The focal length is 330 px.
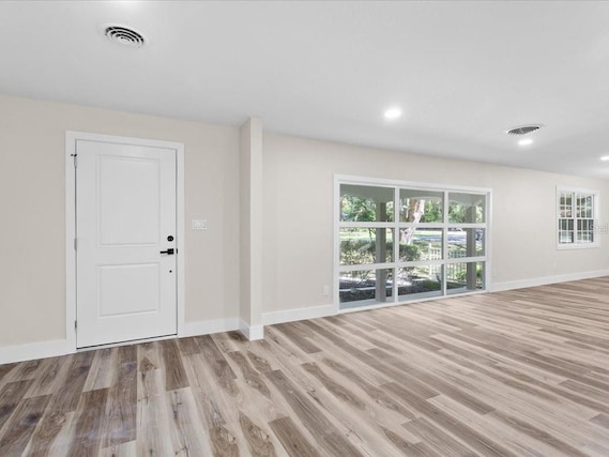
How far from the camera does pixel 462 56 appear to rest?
92.3 inches

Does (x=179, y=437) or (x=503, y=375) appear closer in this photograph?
(x=179, y=437)

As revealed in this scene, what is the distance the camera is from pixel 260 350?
130 inches

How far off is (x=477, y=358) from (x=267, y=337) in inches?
84.7

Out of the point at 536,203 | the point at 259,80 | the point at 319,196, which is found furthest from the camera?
the point at 536,203

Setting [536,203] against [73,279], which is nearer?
[73,279]

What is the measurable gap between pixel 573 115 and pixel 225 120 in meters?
3.83

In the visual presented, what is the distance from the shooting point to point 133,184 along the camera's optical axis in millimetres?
3457

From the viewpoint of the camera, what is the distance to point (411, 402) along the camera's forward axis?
233 centimetres

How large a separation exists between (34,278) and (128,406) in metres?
1.72

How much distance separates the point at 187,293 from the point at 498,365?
3212 mm

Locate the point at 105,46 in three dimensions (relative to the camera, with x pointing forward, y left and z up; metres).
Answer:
(2.19, 1.34, 1.23)

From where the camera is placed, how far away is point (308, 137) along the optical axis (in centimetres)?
447

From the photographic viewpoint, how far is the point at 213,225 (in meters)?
3.85

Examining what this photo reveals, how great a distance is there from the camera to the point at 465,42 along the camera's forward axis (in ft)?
7.11

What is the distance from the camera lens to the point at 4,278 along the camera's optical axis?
295 cm

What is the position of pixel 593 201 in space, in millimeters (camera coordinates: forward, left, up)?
(8154, -7145, 665)

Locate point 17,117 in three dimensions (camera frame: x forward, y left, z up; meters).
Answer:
(3.00, 2.67, 1.04)

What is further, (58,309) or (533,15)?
(58,309)

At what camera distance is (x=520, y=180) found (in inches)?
266

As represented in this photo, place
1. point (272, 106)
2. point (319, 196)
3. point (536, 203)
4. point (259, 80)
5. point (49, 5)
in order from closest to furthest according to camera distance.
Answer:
1. point (49, 5)
2. point (259, 80)
3. point (272, 106)
4. point (319, 196)
5. point (536, 203)

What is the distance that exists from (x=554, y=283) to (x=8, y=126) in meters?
9.49

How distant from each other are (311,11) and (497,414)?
2789mm
